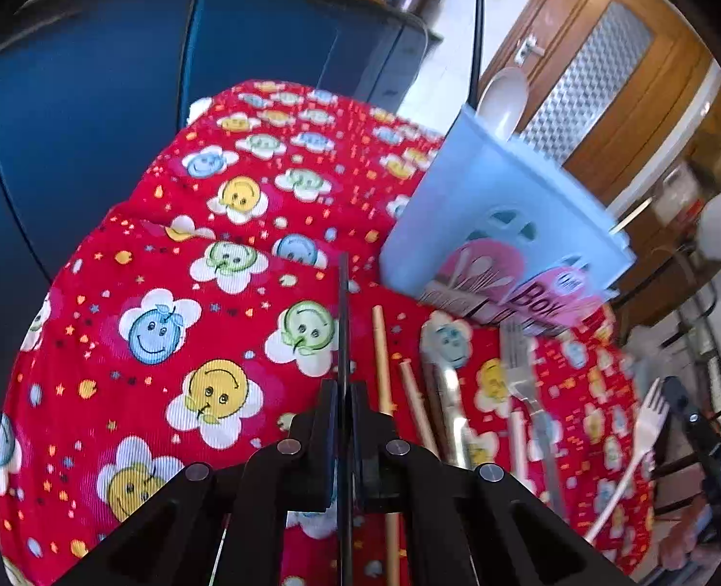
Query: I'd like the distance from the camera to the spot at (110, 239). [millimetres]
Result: about 123 mm
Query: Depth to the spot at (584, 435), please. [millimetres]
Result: about 177 mm
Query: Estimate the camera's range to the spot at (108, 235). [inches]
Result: about 4.8 in
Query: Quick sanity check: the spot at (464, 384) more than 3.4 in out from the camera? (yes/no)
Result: yes
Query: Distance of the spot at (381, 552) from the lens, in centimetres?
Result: about 9.4 cm
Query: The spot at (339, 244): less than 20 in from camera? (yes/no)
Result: yes
